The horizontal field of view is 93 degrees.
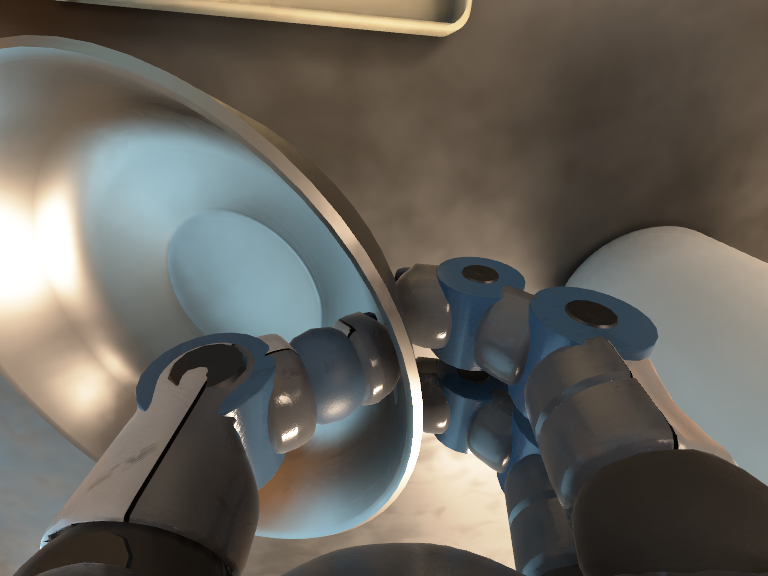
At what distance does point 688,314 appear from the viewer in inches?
6.54

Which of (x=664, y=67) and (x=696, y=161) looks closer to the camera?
(x=664, y=67)

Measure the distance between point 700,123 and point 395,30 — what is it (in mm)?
174

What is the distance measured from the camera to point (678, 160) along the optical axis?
0.210m

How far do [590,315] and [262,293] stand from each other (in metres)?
0.110

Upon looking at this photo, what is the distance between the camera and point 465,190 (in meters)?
0.213

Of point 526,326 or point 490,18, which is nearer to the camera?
point 526,326

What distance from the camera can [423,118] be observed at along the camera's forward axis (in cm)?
19.3

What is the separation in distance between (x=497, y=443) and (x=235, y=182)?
0.106 m

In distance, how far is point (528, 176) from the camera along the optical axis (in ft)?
0.691

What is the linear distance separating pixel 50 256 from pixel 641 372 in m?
0.184

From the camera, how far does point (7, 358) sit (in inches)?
5.29

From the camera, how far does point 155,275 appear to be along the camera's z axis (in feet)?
0.487

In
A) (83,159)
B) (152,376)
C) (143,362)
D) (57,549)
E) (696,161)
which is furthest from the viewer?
(696,161)

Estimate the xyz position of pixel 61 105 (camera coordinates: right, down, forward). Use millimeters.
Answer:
(-82, -46, 93)

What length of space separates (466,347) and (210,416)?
55 mm

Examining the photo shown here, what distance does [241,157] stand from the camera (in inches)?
4.15

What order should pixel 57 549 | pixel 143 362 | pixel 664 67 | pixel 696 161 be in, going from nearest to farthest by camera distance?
1. pixel 57 549
2. pixel 143 362
3. pixel 664 67
4. pixel 696 161

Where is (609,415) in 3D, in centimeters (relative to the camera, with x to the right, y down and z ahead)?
(3.2, 1.8, 5.2)

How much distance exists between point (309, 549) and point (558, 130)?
45.7 centimetres

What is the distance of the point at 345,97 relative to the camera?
186mm

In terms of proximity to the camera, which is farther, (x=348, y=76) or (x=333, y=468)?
(x=348, y=76)

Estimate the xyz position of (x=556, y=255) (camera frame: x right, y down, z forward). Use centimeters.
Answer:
(11.1, -2.1, 23.7)
